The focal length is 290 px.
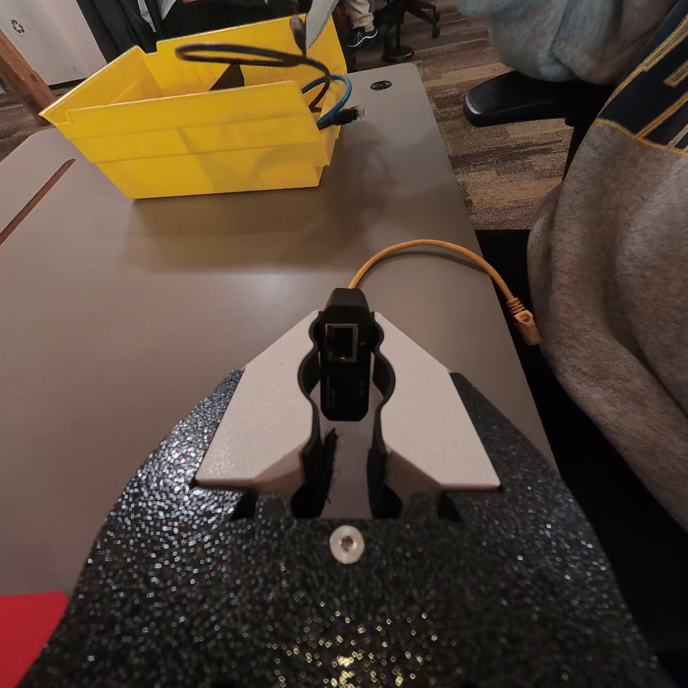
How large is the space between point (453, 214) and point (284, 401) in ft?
0.919

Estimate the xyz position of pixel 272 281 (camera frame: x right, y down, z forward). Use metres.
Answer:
(-0.068, -0.060, 0.278)

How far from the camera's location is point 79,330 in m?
0.280

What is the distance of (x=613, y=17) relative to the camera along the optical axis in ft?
0.821

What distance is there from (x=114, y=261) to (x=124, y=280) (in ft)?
0.134

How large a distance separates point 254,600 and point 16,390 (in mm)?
343

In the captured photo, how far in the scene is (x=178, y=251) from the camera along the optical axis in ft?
1.055

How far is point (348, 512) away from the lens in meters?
0.171

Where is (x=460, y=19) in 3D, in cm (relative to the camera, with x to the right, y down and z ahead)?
(101.2, -280.6, 249.6)

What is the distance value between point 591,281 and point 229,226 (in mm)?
353

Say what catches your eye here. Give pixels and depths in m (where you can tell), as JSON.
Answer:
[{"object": "orange ethernet cord", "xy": [442, 244]}, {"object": "small black switch", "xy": [345, 357], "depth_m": 0.117}, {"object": "black plug", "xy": [349, 113], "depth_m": 0.313}, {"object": "yellow bin", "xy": [201, 137], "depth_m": 0.301}, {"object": "blue cord", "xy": [348, 89]}, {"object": "brown table", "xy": [186, 279], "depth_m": 0.296}]

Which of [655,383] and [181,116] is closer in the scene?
[655,383]

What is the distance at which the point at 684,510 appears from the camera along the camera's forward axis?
176 mm

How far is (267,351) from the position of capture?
0.343ft

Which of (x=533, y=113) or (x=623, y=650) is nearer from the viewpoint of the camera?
(x=623, y=650)

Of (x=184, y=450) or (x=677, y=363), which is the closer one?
(x=184, y=450)

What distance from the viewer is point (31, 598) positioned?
0.152m

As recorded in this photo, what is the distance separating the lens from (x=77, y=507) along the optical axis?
0.194 metres
